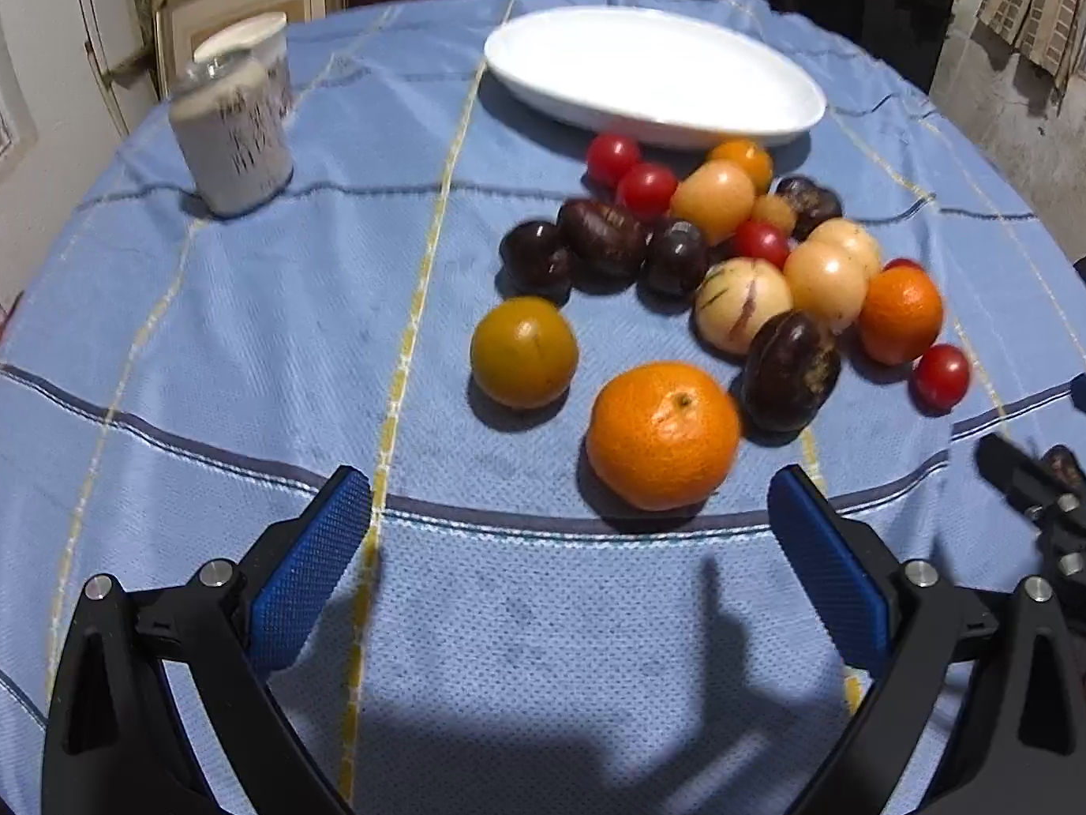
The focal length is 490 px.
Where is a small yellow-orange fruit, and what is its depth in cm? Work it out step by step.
Pixel: (525, 354)
Endpoints: (487, 312), (559, 398)
Apparent size = √((559 - 487)² + (398 - 312)²) = 112 px
Actual size ≈ 3.7 cm
Distance = focal length · actual size / apparent size = 490 · 3.7 / 112 = 16.2 cm
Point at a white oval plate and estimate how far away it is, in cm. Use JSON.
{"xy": [655, 77], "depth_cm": 34.8}
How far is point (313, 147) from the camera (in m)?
0.278
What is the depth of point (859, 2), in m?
1.282
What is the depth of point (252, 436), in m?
0.157
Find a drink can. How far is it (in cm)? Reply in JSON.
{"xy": [233, 137], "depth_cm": 20.0}
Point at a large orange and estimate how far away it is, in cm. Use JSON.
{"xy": [663, 437], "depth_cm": 13.0}
